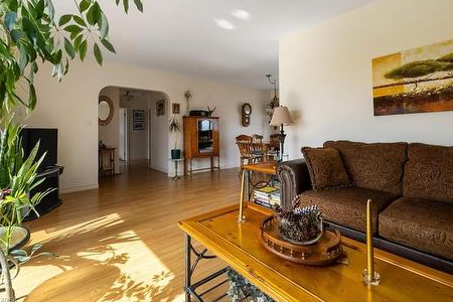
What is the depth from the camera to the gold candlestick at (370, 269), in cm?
80.0
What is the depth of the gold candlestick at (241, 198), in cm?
132.9
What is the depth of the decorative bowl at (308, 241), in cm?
98.2
